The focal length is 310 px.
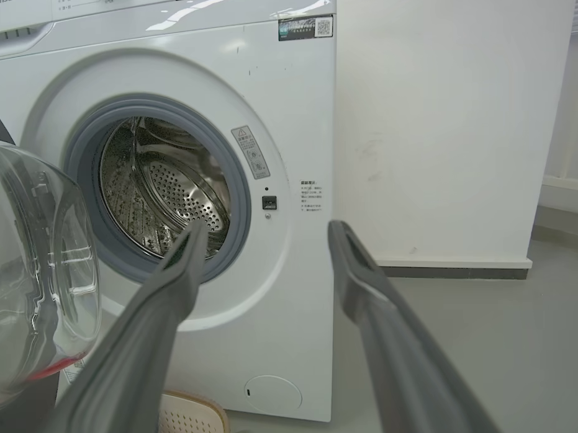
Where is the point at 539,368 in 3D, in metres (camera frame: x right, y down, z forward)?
(0.589, 0.359, 0.752)

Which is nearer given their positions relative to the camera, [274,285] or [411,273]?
[274,285]

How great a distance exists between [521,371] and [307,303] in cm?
60.9

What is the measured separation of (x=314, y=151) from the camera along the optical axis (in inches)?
16.58

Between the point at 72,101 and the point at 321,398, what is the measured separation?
684mm

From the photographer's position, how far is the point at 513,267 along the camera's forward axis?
1.081 m

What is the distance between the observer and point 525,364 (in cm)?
76.8

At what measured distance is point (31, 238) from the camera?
30.9 centimetres

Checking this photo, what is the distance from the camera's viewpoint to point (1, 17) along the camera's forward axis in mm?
401

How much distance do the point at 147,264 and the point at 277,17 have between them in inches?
18.94

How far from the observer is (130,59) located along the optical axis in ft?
1.367

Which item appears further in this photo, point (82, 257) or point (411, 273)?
point (411, 273)

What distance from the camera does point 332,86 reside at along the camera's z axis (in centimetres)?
39.1

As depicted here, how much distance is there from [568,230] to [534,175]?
514 millimetres

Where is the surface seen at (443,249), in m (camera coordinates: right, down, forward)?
(0.522, 0.112, 1.090)

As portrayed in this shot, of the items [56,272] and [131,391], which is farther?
[56,272]

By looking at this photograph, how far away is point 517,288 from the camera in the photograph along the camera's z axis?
3.449ft

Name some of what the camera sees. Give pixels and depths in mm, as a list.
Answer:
- machine [295,339]: 545 mm
- wall [450,115]: 941 mm
